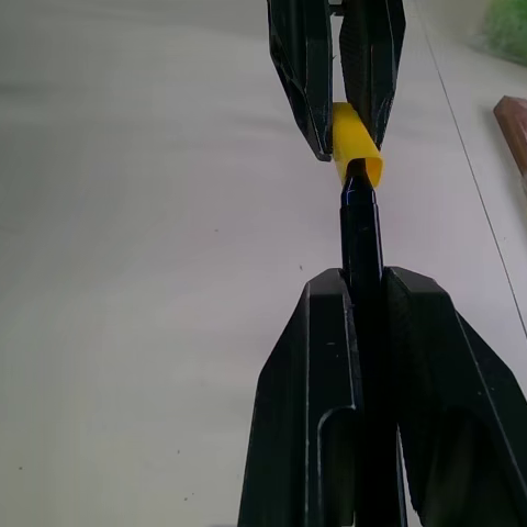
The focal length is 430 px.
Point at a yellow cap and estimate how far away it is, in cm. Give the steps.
Position in the image: (354, 143)
Endpoints: (333, 145), (374, 145)
Apparent size = 374 - 333 = 41 px
Actual size ≈ 1.1 cm
Depth = focal length × actual size / apparent size = 430 × 1.1 / 41 = 11.5 cm
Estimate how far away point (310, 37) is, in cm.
11.6
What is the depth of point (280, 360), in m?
0.070
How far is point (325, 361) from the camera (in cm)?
6.3
